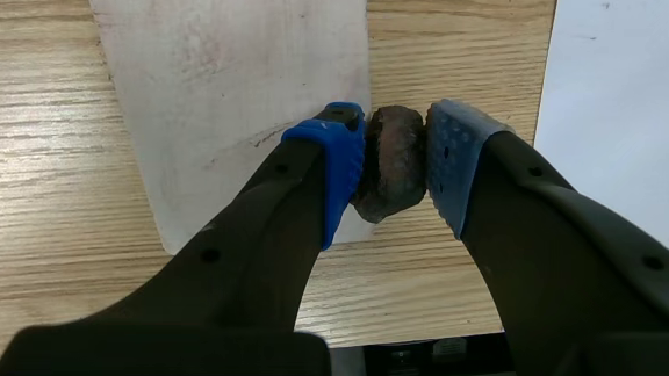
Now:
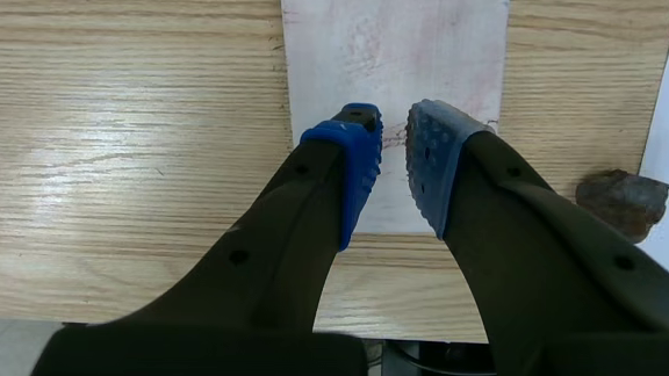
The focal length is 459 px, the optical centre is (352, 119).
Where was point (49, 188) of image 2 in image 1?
out of view
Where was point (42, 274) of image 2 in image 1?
out of view
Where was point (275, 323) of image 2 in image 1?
on the gripper
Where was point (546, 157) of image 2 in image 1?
hidden
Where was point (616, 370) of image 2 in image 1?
on the gripper
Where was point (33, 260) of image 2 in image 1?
out of view
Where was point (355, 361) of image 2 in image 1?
on the gripper
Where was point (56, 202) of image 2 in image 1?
out of view
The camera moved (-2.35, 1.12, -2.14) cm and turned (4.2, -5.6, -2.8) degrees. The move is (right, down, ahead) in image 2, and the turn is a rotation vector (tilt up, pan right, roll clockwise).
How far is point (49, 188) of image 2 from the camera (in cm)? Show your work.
Same point in image 1: out of view, so can't triangulate
Estimated depth ≈ 16.0 cm
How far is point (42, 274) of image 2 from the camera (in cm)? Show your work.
Same point in image 1: out of view, so can't triangulate
Estimated depth ≈ 17.6 cm
